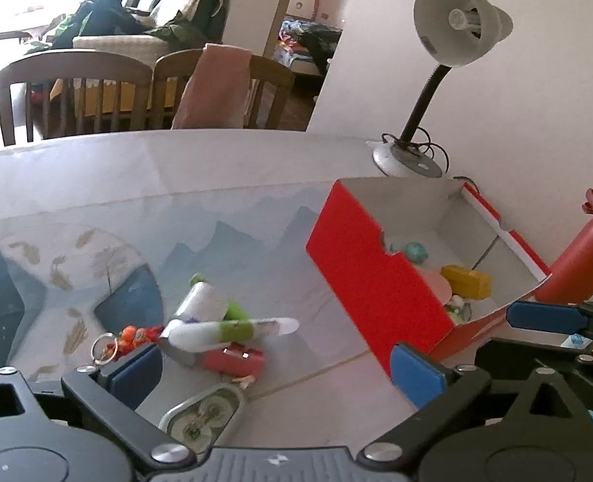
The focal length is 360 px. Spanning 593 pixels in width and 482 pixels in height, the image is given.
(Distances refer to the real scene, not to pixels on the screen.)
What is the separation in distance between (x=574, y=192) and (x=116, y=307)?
0.85 meters

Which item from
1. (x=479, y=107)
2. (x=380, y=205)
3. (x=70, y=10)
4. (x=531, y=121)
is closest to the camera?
(x=380, y=205)

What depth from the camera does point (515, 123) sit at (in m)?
0.71

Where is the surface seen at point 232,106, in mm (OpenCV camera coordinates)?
(-193, -414, 1051)

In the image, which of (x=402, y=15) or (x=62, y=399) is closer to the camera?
(x=62, y=399)

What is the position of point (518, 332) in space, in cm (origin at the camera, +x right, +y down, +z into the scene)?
(34.8, 13.7, 47.6)

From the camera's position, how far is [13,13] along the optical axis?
2256mm

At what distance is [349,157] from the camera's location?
710 mm

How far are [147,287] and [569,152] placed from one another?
831 mm

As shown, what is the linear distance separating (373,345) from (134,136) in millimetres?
480

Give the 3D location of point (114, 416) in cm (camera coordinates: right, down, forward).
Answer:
(-4.1, 4.0, 6.8)

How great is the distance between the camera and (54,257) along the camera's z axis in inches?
12.86

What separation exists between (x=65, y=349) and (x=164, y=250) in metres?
0.16

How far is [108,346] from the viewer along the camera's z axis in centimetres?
27.4

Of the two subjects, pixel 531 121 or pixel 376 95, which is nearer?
pixel 531 121

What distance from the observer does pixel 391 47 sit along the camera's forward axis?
37.74 inches

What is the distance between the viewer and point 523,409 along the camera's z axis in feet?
0.22

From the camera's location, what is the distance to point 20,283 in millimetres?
288

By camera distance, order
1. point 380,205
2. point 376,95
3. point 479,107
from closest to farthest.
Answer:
point 380,205
point 479,107
point 376,95

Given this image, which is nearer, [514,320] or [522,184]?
[514,320]

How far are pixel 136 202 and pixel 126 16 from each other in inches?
78.11

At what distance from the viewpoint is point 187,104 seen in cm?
97.2

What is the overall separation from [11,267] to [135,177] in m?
0.22
